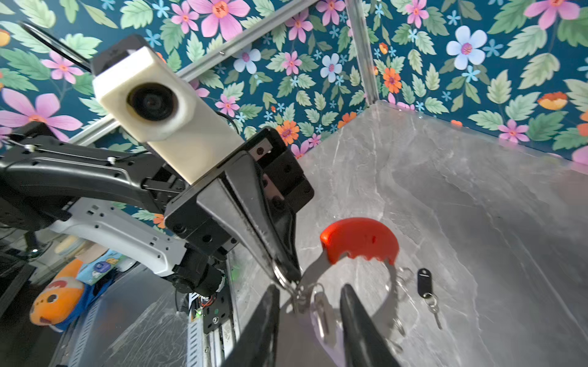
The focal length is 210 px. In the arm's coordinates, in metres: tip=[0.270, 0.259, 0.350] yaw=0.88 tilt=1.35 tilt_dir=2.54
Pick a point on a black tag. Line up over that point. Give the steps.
Black tag: pixel (423, 274)
Spot straight below the gripper: below the picture
Gap right in the picture ≈ 0.097 m
Gap up in the picture ≈ 0.136 m
Picture right, in the arm's axes = (cos(yaw), sin(yaw)) = (cos(0.88), sin(0.88)) = (0.637, 0.771)
Picture up, in the arm's axes = (-sin(yaw), cos(yaw)) = (-0.771, 0.637)
Move = gap right × picture right + gap up × picture up = 0.097 × (0.637, 0.771) + 0.136 × (-0.771, 0.637) = (-0.043, 0.161) m
Target = tip + move = (0.270, 0.259) + (-0.043, 0.161) = (0.227, 0.420) m
Distance to move = √((-0.043)² + 0.161²) = 0.167 m
Already lined up (within 0.02 m)? 0.167 ≥ 0.02, so no
